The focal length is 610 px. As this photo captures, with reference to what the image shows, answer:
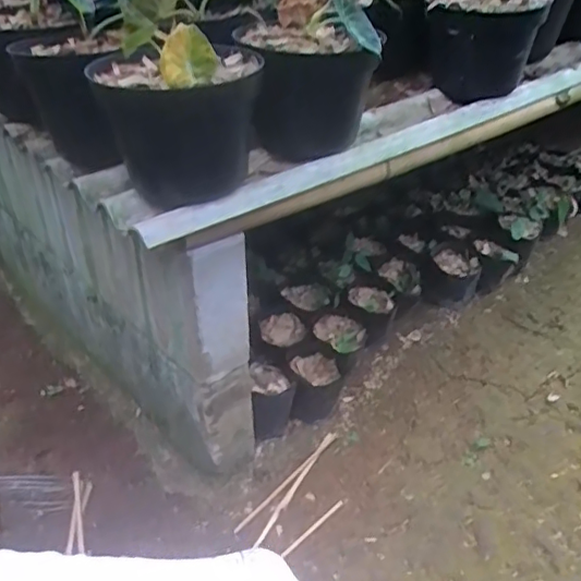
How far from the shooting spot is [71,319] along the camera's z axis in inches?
42.02

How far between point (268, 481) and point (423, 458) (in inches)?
9.29

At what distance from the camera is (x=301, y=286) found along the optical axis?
1.068 metres

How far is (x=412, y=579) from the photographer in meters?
0.773

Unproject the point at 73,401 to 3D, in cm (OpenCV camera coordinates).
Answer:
(-36.0, 18.4, 101.4)

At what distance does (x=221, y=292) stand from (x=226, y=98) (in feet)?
0.747

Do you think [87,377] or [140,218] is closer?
[140,218]

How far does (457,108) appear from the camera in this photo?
833 millimetres

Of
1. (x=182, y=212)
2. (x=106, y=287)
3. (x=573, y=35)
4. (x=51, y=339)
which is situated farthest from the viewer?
(x=51, y=339)

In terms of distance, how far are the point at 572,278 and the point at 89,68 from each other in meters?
0.996

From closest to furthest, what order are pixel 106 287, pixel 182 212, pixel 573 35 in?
pixel 182 212 → pixel 106 287 → pixel 573 35

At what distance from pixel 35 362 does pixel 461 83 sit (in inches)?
33.77

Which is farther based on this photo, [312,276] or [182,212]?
[312,276]

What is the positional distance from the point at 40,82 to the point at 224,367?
0.407 metres

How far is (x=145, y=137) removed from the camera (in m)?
0.623

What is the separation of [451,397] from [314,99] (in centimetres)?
56.2

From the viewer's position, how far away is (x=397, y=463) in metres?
0.909

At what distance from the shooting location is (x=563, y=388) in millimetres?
1009

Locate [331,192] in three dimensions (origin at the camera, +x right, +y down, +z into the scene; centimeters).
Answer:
(4.9, -11.6, 71.8)

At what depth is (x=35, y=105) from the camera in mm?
782

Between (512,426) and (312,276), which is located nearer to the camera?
(512,426)

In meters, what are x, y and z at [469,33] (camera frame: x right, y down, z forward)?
(0.229, -0.329, 0.778)

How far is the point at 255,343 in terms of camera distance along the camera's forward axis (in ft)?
3.185
